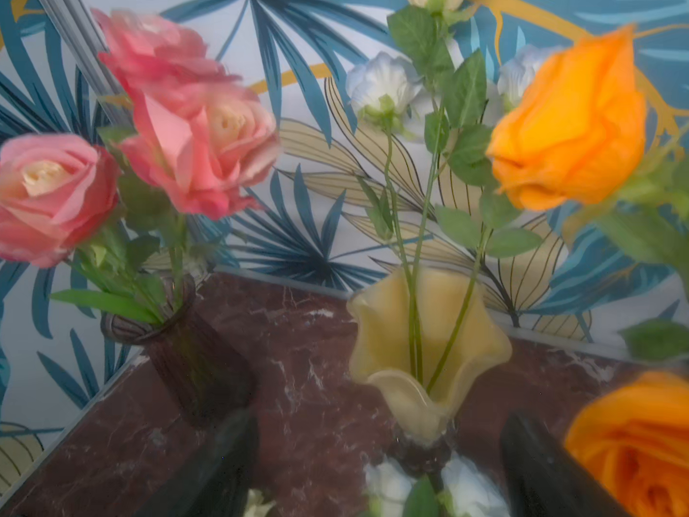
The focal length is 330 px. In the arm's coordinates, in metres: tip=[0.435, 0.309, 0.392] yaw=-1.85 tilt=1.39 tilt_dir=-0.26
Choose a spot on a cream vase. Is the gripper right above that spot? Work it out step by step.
Cream vase: at (386, 336)
Going straight down, the gripper lands: below the picture
Error right in the picture ~ -0.011 m
Error up in the picture ~ 0.174 m
Picture right, in the arm's axes = (cos(yaw), sin(yaw)) = (cos(-1.85), sin(-1.85)) = (-0.276, -0.961)
Picture up, in the arm's axes = (-sin(yaw), cos(yaw)) = (0.961, -0.276)
Move = error right * picture right + error up * picture up = -0.011 * (-0.276, -0.961) + 0.174 * (0.961, -0.276) = (0.170, -0.037) m
New position = tip + move = (0.435, 0.309) + (0.170, -0.037) = (0.605, 0.272) m
Length of the move = sqrt(0.170**2 + (-0.037)**2) = 0.174 m
Lined up (within 0.02 m)? 0.174 >= 0.02, so no
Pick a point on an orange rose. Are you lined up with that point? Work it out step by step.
Orange rose: at (566, 147)
Going straight down, the gripper lands: below the picture
Error right in the picture ~ 0.072 m
Error up in the picture ~ 0.068 m
Picture right, in the arm's axes = (cos(yaw), sin(yaw)) = (cos(-1.85), sin(-1.85)) = (-0.276, -0.961)
Picture up, in the arm's axes = (-sin(yaw), cos(yaw)) = (0.961, -0.276)
Move = error right * picture right + error up * picture up = 0.072 * (-0.276, -0.961) + 0.068 * (0.961, -0.276) = (0.045, -0.088) m
New position = tip + move = (0.435, 0.309) + (0.045, -0.088) = (0.480, 0.221) m
Length of the move = sqrt(0.045**2 + (-0.088)**2) = 0.099 m
Lined up (within 0.02 m)? 0.099 >= 0.02, so no
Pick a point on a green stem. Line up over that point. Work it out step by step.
Green stem: at (486, 234)
Going straight down, the gripper lands: below the picture
Error right in the picture ~ 0.091 m
Error up in the picture ~ 0.203 m
Picture right, in the arm's axes = (cos(yaw), sin(yaw)) = (cos(-1.85), sin(-1.85)) = (-0.276, -0.961)
Picture up, in the arm's axes = (-sin(yaw), cos(yaw)) = (0.961, -0.276)
Move = error right * picture right + error up * picture up = 0.091 * (-0.276, -0.961) + 0.203 * (0.961, -0.276) = (0.170, -0.143) m
New position = tip + move = (0.435, 0.309) + (0.170, -0.143) = (0.605, 0.166) m
Length of the move = sqrt(0.170**2 + (-0.143)**2) = 0.222 m
Lined up before moving (within 0.02 m)? 0.222 >= 0.02, so no
